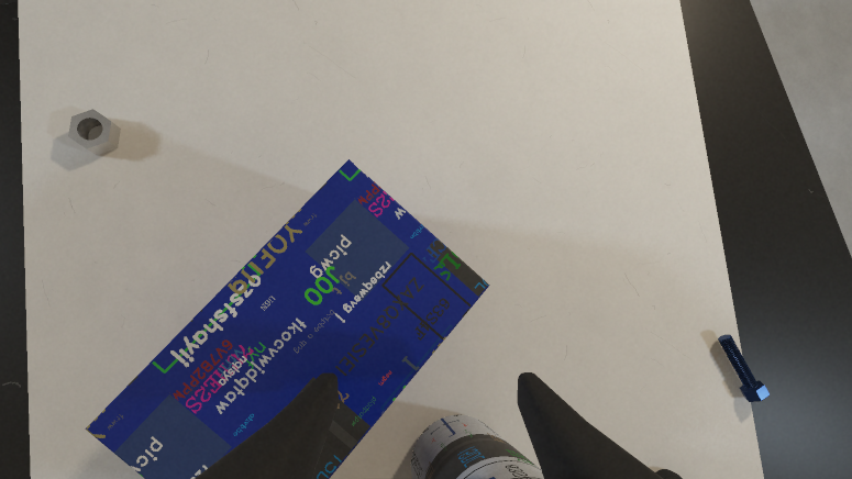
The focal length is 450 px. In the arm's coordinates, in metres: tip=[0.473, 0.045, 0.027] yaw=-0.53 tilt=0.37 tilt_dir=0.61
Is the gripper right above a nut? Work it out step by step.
Nut: pixel (90, 122)
Where the gripper would land: (398, 360)
Offset right in the picture ≈ -0.167 m
Offset up in the picture ≈ 0.129 m
Picture right, in the arm's axes = (cos(yaw), sin(yaw)) = (cos(-0.53), sin(-0.53)) = (0.863, -0.506)
Picture up, in the arm's axes = (-sin(yaw), cos(yaw)) = (0.506, 0.863)
Move = offset right * picture right + offset up * picture up = -0.167 * (0.863, -0.506) + 0.129 * (0.506, 0.863) = (-0.079, 0.196) m
Target = tip + move = (0.473, 0.045) + (-0.079, 0.196) = (0.394, 0.241) m
Length of the move = sqrt((-0.079)^2 + 0.196^2) = 0.211 m
Lined up (within 0.02 m)? 0.211 >= 0.02, so no
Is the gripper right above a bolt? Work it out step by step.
Bolt: pixel (743, 371)
Where the gripper would land: (398, 360)
Offset right in the picture ≈ 0.216 m
Offset up in the picture ≈ -0.009 m
Picture right, in the arm's axes = (cos(yaw), sin(yaw)) = (cos(-0.53), sin(-0.53)) = (0.863, -0.506)
Picture up, in the arm's axes = (-sin(yaw), cos(yaw)) = (0.506, 0.863)
Move = offset right * picture right + offset up * picture up = 0.216 * (0.863, -0.506) + (-0.009) * (0.506, 0.863) = (0.182, -0.117) m
Target = tip + move = (0.473, 0.045) + (0.182, -0.117) = (0.655, -0.072) m
Length of the move = sqrt(0.182^2 + (-0.117)^2) = 0.216 m
Lined up (within 0.02 m)? 0.216 >= 0.02, so no
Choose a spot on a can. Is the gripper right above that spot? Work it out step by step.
Can: pixel (471, 454)
Where the gripper would land: (398, 360)
Offset right in the picture ≈ 0.023 m
Offset up in the picture ≈ -0.032 m
Picture right, in the arm's axes = (cos(yaw), sin(yaw)) = (cos(-0.53), sin(-0.53)) = (0.863, -0.506)
Picture up, in the arm's axes = (-sin(yaw), cos(yaw)) = (0.506, 0.863)
Move = offset right * picture right + offset up * picture up = 0.023 * (0.863, -0.506) + (-0.032) * (0.506, 0.863) = (0.004, -0.039) m
Target = tip + move = (0.473, 0.045) + (0.004, -0.039) = (0.477, 0.006) m
Length of the move = sqrt(0.004^2 + (-0.039)^2) = 0.039 m
Lined up (within 0.02 m)? 0.039 >= 0.02, so no
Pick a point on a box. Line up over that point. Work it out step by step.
Box: pixel (292, 329)
Where the gripper would land: (398, 360)
Offset right in the picture ≈ -0.049 m
Offset up in the picture ≈ 0.021 m
Picture right, in the arm's axes = (cos(yaw), sin(yaw)) = (cos(-0.53), sin(-0.53)) = (0.863, -0.506)
Picture up, in the arm's axes = (-sin(yaw), cos(yaw)) = (0.506, 0.863)
Move = offset right * picture right + offset up * picture up = -0.049 * (0.863, -0.506) + 0.021 * (0.506, 0.863) = (-0.032, 0.043) m
Target = tip + move = (0.473, 0.045) + (-0.032, 0.043) = (0.441, 0.088) m
Length of the move = sqrt((-0.032)^2 + 0.043^2) = 0.054 m
Lined up before moving (within 0.02 m)? 0.054 >= 0.02, so no
